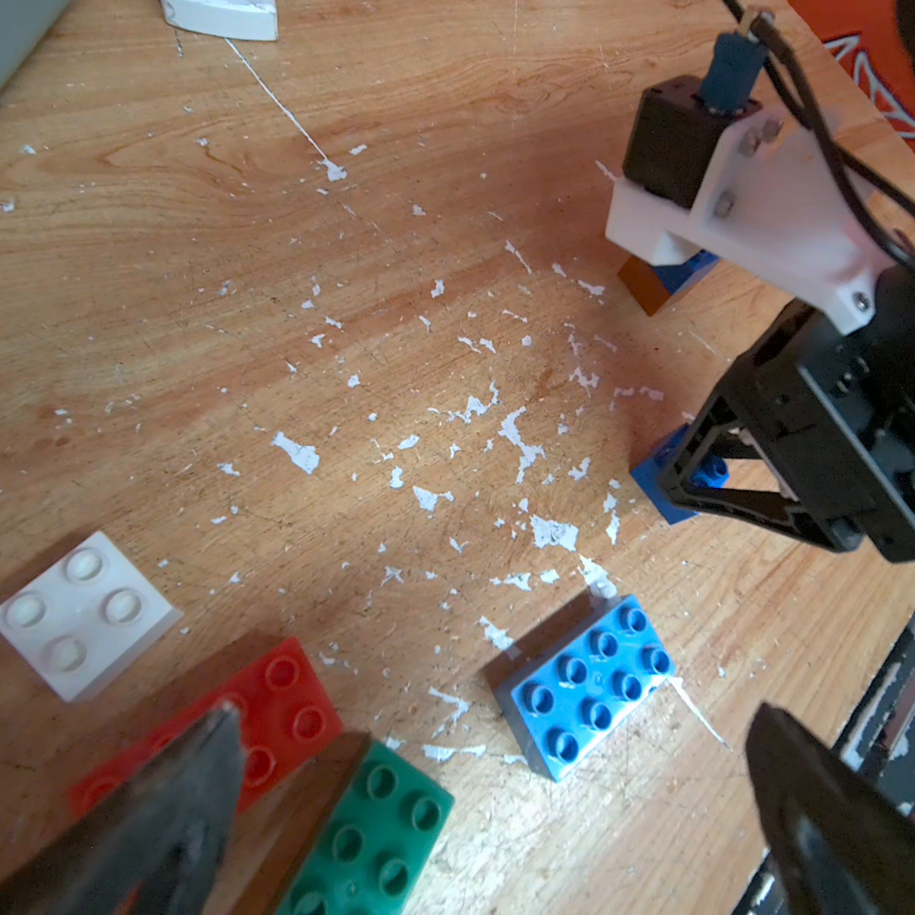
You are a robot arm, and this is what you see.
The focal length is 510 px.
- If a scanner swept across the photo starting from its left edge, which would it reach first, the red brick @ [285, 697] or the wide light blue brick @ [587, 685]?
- The red brick.
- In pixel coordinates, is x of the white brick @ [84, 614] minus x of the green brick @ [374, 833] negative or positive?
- Negative.
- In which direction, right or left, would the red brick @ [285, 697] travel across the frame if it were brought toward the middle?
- Right.
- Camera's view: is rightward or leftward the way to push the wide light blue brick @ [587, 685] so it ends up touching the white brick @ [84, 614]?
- Leftward.
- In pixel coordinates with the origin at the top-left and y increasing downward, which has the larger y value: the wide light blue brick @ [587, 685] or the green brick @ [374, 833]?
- The green brick.
